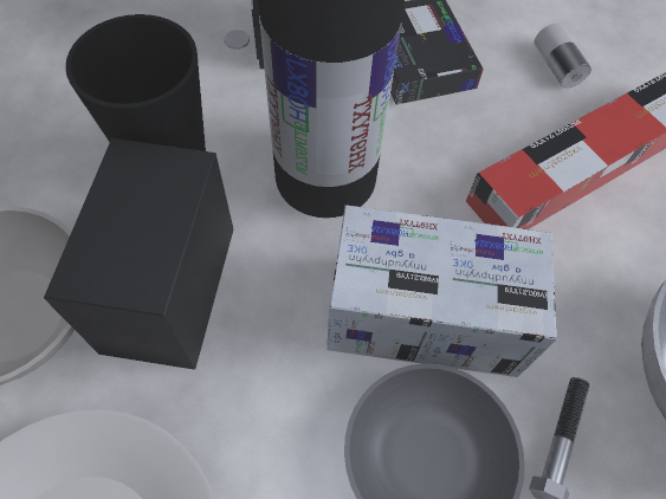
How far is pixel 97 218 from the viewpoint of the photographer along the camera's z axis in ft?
1.055

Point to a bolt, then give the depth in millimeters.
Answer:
(561, 447), 344 millimeters

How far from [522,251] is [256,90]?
260 millimetres

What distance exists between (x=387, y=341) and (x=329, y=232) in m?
0.104

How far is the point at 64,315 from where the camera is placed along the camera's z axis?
31.9 centimetres

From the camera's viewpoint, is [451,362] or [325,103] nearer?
[325,103]

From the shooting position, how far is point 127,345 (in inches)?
13.82

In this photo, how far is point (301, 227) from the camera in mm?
426

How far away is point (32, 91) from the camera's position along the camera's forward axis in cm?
47.9

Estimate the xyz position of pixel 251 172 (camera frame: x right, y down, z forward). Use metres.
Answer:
(-0.061, -0.058, 0.448)

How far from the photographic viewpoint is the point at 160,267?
309mm

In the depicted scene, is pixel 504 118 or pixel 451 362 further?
pixel 504 118

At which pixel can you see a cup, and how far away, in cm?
(137, 75), 39.9 cm

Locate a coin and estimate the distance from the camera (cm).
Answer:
[237, 39], 51.1 cm

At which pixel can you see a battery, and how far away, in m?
(562, 56), 0.483 m

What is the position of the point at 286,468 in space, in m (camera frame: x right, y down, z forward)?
(-0.027, 0.127, 0.349)

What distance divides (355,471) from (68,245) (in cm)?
19.7

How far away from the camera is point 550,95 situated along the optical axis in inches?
19.42

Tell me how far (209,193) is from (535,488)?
0.816 ft

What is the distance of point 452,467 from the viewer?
0.348m
